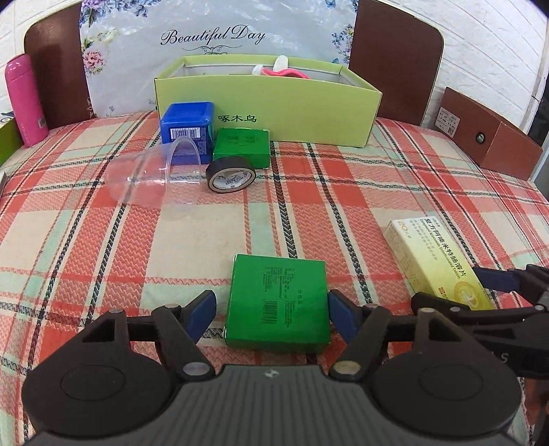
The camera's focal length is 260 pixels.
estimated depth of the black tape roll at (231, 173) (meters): 0.233
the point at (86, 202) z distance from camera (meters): 0.217
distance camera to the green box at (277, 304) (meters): 0.142
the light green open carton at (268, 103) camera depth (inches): 10.8
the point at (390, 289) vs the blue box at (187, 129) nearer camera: point at (390, 289)
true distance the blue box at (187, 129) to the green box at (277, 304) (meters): 0.194
